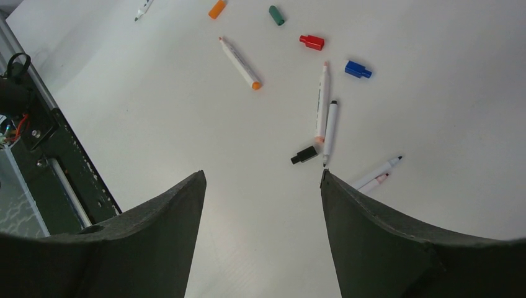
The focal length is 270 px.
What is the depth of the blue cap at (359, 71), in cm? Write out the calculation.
True size: about 3.3 cm
Edge pixels: (346, 65), (370, 76)
Apparent size = sqrt((370 - 346)^2 + (76 - 65)^2) = 26 px
Distance from the camera = focal length * true size / apparent size = 270 * 3.3 / 26 = 34.3 cm
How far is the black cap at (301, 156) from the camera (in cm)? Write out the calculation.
True size: about 3.3 cm
Edge pixels: (291, 161), (315, 150)
Apparent size = sqrt((315 - 291)^2 + (161 - 150)^2) = 26 px
Distance from the camera = focal length * true size / apparent size = 270 * 3.3 / 26 = 34.3 cm
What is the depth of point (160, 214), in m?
0.089
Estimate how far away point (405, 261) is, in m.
0.062
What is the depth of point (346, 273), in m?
0.106
